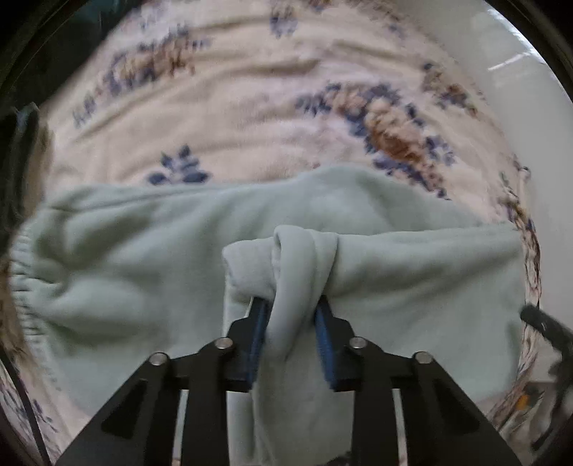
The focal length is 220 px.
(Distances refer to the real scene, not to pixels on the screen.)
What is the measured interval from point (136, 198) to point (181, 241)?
0.189ft

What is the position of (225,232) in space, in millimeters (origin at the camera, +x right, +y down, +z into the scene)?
(-41, -6, 139)

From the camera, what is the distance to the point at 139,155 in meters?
0.17

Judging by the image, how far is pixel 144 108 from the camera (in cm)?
17.9

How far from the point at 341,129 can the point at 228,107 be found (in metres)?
0.12

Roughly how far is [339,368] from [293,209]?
4.26 inches

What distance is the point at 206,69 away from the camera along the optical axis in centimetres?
19.8

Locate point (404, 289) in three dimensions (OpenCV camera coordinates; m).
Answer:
(0.077, 0.031, 0.126)

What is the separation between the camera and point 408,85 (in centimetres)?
25.2

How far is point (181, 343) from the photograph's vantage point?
12.2 cm

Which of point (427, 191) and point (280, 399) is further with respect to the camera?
point (427, 191)

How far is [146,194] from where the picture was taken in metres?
0.14

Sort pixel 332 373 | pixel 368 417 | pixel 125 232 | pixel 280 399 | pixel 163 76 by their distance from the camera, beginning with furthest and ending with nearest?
pixel 163 76, pixel 125 232, pixel 280 399, pixel 332 373, pixel 368 417

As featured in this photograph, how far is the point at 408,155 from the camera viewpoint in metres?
0.22

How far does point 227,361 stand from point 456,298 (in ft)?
0.56

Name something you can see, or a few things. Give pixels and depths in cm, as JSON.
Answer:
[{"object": "floral blanket", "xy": [233, 118], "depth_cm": 19.3}, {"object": "pale green pants", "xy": [143, 258], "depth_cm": 12.5}]

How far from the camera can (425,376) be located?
0.169ft

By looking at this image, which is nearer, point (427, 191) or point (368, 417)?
point (368, 417)
